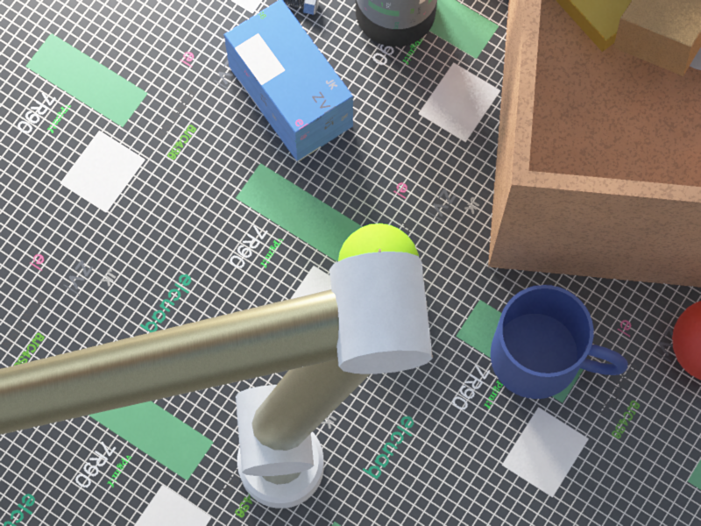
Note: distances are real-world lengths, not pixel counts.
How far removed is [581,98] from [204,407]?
0.45 metres

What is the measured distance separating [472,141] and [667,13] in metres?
0.21

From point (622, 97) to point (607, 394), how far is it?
0.921 ft

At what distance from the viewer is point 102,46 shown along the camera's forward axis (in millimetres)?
1589

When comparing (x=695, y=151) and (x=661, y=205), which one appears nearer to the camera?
(x=661, y=205)

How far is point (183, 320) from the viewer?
1512 mm

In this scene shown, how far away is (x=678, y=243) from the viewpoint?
1.41 m

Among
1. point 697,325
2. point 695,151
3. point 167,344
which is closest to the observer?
point 167,344

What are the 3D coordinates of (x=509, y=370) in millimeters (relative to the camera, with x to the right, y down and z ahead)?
(135, 91, 1443)

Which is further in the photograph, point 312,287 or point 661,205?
point 312,287

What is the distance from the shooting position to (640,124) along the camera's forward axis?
1565mm

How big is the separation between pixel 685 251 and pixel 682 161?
0.494 ft

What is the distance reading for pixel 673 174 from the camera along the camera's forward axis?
61.07 inches

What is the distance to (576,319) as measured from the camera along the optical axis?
1.47 metres

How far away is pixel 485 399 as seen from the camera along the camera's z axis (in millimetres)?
1493

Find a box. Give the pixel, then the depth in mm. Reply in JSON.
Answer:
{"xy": [289, 80], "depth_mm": 1501}

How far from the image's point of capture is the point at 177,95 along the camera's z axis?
1.57 metres

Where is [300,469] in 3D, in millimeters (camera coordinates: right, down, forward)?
(-39, 161, 1326)
